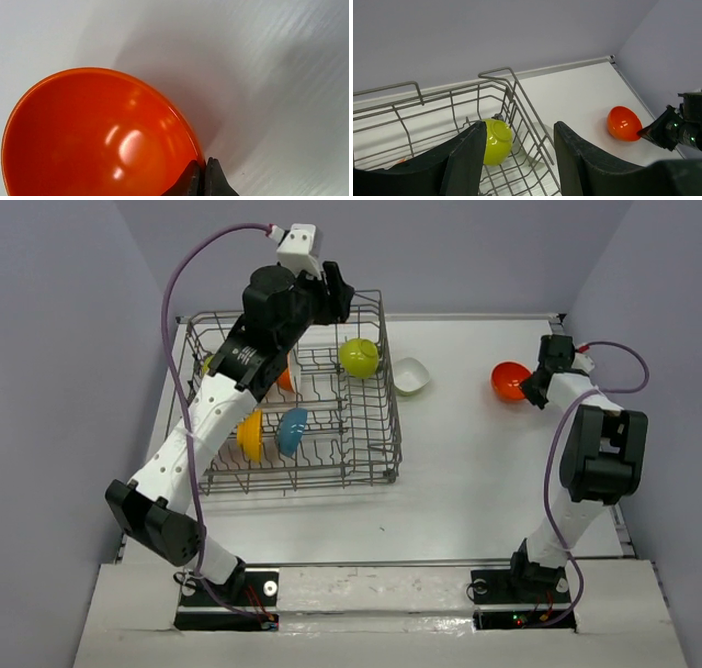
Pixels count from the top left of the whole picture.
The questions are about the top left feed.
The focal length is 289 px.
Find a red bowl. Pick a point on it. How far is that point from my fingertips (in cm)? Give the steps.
Where the fingertips would meet: at (205, 166), depth ≈ 14.9 cm
Red bowl: at (89, 149), depth ≈ 18.3 cm
Ahead = object depth − fingertip depth = 18.3 − 14.9 = 3.4 cm
Right of the fingertips ≈ -7.5 cm
Down from the fingertips ≈ -0.6 cm
Distance = √(ahead² + right² + down²) = √(3.4² + (-7.5)² + (-0.6)²) = 8.3 cm
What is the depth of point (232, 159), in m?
0.193
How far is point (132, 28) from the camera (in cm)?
18.9
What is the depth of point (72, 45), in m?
0.202
